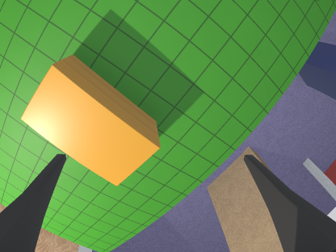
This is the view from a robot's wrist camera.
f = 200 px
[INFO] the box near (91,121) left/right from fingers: Left by 60 mm.
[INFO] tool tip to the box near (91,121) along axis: 90 mm.
